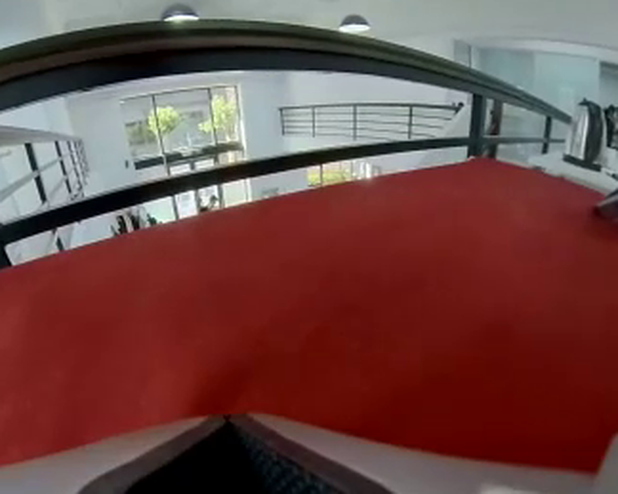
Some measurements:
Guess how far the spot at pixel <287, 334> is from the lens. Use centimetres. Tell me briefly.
In camera coordinates, the spot at pixel <287, 334> has a depth of 16.3 centimetres.

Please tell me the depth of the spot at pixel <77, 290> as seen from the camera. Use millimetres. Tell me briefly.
From the lens, the spot at pixel <77, 290> is about 187 millimetres away.

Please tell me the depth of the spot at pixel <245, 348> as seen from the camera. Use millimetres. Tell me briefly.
The camera is separated from the spot at pixel <245, 348> by 150 millimetres.

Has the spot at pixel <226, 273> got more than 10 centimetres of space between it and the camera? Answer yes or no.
yes

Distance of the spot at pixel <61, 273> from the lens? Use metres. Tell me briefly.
The distance between the lens and the spot at pixel <61, 273> is 0.211 metres.

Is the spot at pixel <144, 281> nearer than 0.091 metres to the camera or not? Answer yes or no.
no

